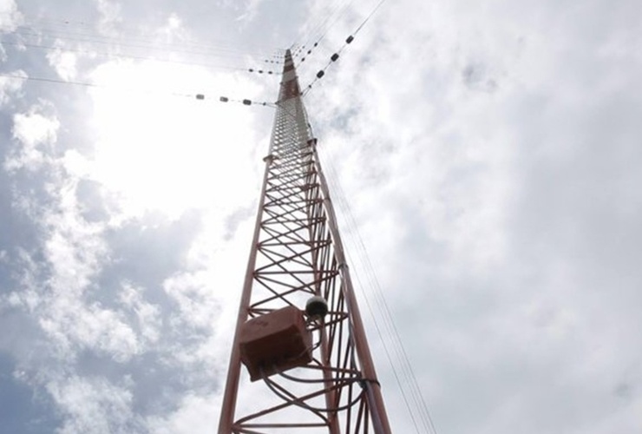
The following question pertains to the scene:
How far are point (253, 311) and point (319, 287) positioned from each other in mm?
1756

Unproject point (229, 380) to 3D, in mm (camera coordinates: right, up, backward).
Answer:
(-1361, -2432, -7508)

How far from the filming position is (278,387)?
747 cm

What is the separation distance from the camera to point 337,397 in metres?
8.15

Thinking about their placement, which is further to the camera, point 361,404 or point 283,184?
point 283,184

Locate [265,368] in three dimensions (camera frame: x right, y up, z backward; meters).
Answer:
(-0.81, -2.21, -7.38)

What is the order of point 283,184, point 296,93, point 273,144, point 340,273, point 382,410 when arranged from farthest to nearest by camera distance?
point 296,93 > point 273,144 > point 283,184 > point 340,273 > point 382,410

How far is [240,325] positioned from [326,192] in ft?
20.2

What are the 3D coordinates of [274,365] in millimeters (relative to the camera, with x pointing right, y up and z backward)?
(-678, -2173, -7371)

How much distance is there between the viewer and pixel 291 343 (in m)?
7.15

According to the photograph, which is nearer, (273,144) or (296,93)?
(273,144)

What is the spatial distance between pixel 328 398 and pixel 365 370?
2.71 metres

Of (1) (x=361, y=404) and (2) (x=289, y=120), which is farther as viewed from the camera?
(2) (x=289, y=120)

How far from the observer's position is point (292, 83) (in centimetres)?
2839

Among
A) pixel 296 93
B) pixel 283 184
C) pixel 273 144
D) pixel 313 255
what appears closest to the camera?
pixel 313 255

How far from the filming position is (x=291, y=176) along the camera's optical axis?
56.9 feet

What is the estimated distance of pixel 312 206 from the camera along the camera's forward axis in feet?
49.2

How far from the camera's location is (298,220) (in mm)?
14422

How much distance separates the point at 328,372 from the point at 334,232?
11.6ft

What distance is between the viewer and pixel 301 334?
7094 mm

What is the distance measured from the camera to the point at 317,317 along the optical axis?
25.0 ft

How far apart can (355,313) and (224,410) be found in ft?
8.22

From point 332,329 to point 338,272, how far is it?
1.22 m
